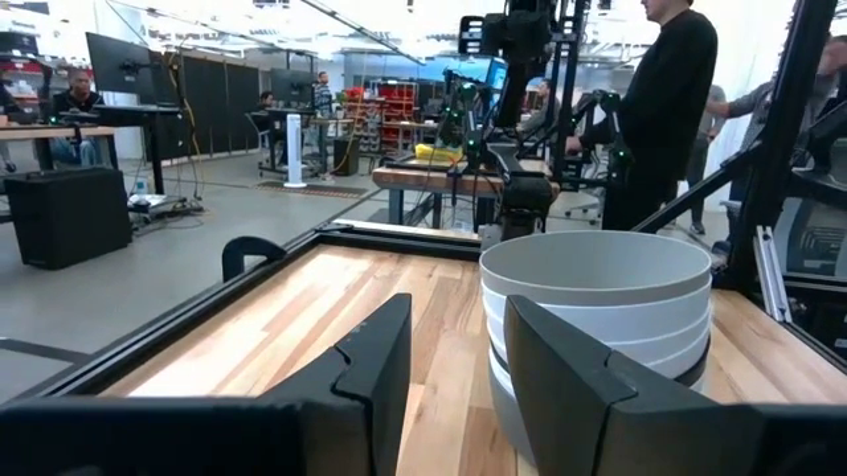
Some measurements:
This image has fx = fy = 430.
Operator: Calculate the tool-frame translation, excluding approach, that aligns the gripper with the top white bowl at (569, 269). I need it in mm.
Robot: right by 115 millimeters, down by 97 millimeters
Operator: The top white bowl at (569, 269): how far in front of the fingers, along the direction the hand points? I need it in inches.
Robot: 9.9 inches
